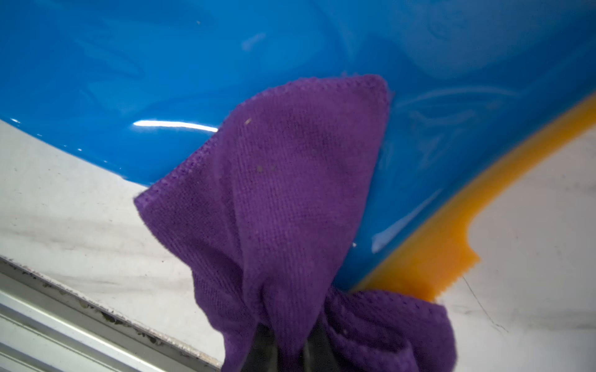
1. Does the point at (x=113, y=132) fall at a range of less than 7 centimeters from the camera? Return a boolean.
false
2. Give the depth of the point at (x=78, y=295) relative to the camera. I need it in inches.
roughly 5.8 inches
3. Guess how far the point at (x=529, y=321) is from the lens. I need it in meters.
roughly 0.163 meters
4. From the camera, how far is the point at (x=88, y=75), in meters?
roughly 0.092 meters
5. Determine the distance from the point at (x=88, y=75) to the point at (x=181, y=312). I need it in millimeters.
roughly 143 millimeters
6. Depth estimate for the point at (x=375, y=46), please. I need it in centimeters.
roughly 7.7 centimeters
